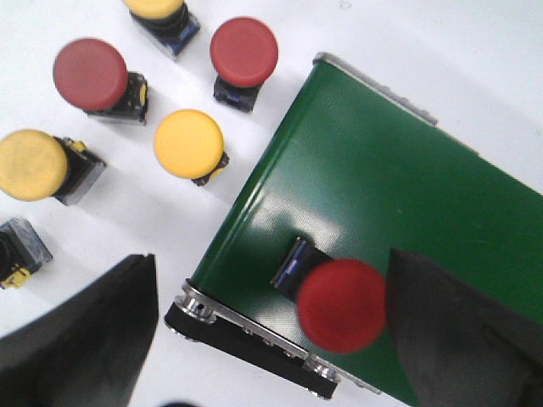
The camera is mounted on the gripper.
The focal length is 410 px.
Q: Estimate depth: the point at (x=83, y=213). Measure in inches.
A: Around 11.6 inches.
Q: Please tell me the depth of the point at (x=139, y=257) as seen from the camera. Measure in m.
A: Estimated at 0.110 metres.
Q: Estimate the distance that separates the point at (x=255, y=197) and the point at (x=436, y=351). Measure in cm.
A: About 15.6 centimetres, straight-line.
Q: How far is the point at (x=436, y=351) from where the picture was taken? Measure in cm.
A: Maybe 9.3 centimetres.
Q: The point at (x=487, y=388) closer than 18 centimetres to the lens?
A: Yes
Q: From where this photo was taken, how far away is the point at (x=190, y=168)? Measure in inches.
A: I'd estimate 9.0 inches.
